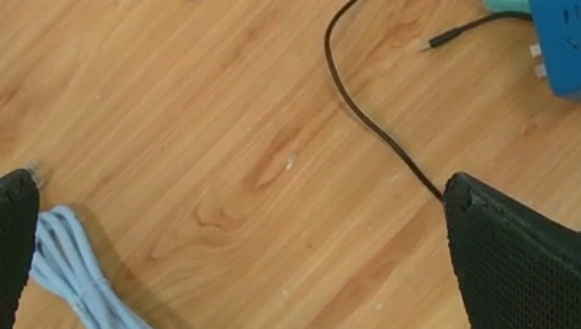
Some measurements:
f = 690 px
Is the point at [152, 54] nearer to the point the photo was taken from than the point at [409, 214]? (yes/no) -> no
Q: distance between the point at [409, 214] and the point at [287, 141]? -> approx. 91mm
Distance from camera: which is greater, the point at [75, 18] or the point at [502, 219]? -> the point at [75, 18]
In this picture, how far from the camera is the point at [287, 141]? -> approx. 446mm
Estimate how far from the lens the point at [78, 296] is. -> approx. 423mm
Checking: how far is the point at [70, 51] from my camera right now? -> approx. 523mm
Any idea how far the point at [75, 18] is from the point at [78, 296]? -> approx. 230mm
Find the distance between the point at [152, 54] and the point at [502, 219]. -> approx. 413mm
